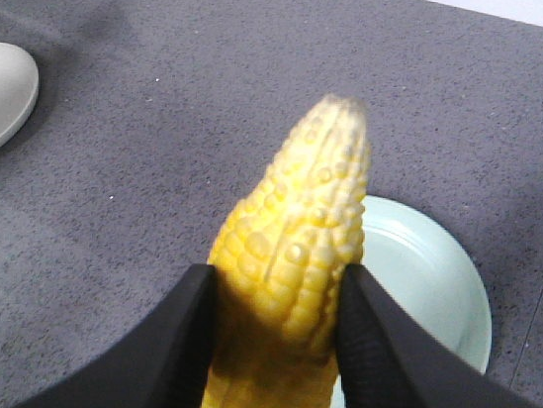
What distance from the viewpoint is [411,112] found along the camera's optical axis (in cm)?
49.5

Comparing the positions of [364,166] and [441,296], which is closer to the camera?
[364,166]

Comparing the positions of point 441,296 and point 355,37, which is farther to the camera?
point 355,37

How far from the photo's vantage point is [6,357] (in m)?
0.43

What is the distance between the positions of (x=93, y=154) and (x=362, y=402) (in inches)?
19.20

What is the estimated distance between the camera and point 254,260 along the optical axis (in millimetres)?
112

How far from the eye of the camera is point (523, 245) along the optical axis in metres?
0.41

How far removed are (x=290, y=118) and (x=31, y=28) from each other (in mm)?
415

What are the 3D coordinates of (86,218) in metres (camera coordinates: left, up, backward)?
(0.182, -0.014, -0.489)

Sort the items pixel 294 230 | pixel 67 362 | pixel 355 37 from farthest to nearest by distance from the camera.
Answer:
pixel 355 37 > pixel 67 362 > pixel 294 230

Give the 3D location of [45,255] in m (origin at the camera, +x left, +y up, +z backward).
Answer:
(0.215, -0.049, -0.474)

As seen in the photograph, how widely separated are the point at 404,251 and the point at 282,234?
317 mm

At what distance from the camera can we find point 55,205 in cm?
50.3

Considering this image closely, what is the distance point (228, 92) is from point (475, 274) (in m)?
0.32

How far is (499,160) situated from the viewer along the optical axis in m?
0.45

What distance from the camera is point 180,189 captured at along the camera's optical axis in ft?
1.61

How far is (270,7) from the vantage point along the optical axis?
2.010ft
